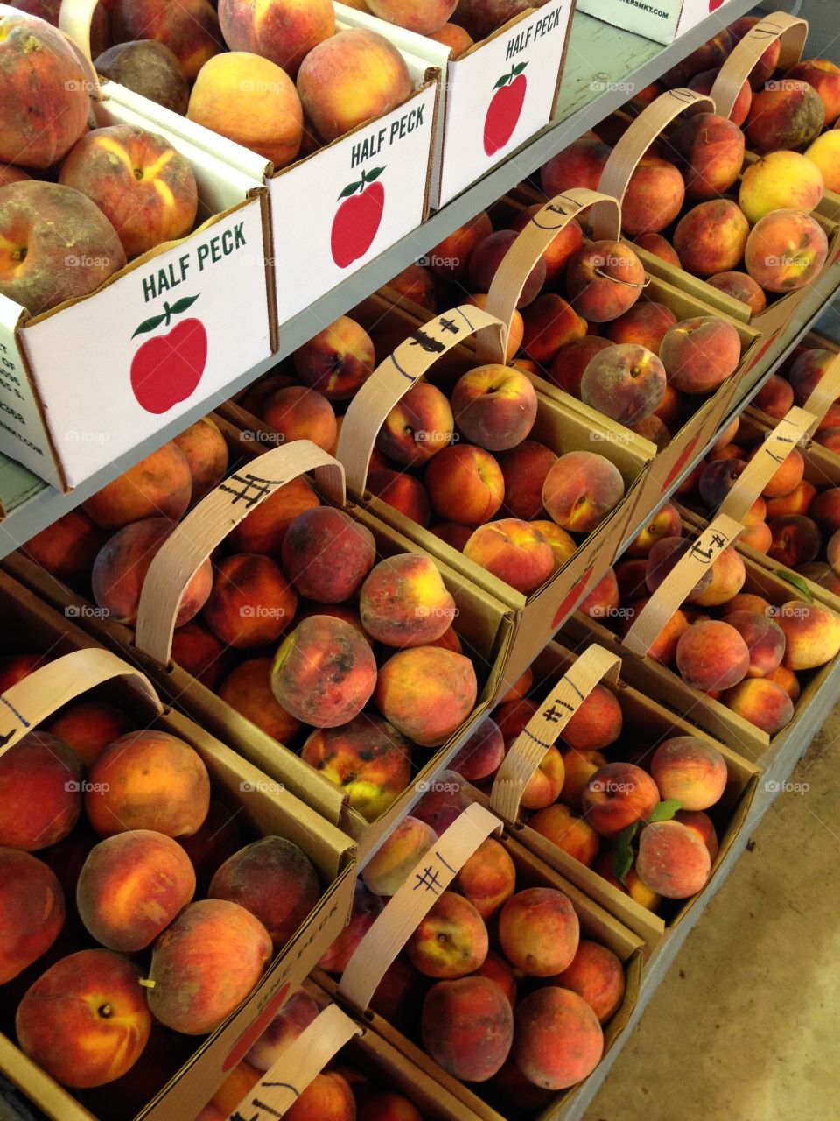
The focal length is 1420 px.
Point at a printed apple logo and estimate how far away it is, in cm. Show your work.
Position in the image: (169, 359)
Edges: (151, 412), (191, 296)
Size in the image = √((191 − 151)² + (412 − 296)²) = 123 px
Real size ≈ 6.4 cm
Distance = focal length × real size ÷ size in the image = 1420 × 6.4 ÷ 123 = 73.9 cm
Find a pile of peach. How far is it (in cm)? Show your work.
Position in the image: (289, 620)
Edges: (94, 496), (457, 728)
Size in the image = √((457 − 94)² + (728 − 496)²) = 431 px
Real size ≈ 28.6 cm
Distance = focal length × real size ÷ size in the image = 1420 × 28.6 ÷ 431 = 94.2 cm
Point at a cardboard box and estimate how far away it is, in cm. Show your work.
Position in the image: (245, 736)
Edges: (8, 565), (487, 704)
Size in the image = √((487 − 8)² + (704 − 565)²) = 499 px
Real size ≈ 31.7 cm
Distance = focal length × real size ÷ size in the image = 1420 × 31.7 ÷ 499 = 90.2 cm
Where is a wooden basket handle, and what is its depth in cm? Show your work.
Position in the image: (216, 529)
Edges: (136, 644), (308, 441)
Size in the image = √((308 − 136)² + (644 − 441)²) = 266 px
Real size ≈ 15.8 cm
Distance = focal length × real size ÷ size in the image = 1420 × 15.8 ÷ 266 = 84.3 cm
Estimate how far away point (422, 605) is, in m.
0.94
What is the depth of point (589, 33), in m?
1.11
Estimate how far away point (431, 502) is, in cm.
110.9
